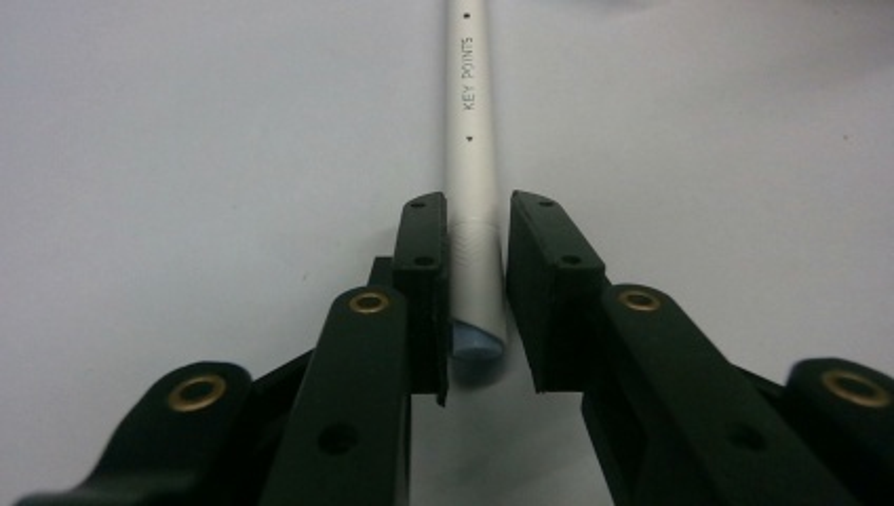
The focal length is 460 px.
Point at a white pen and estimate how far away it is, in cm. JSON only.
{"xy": [473, 197], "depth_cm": 10.2}
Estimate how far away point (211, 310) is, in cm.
10.6
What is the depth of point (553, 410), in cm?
9.5
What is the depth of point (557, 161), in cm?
12.5
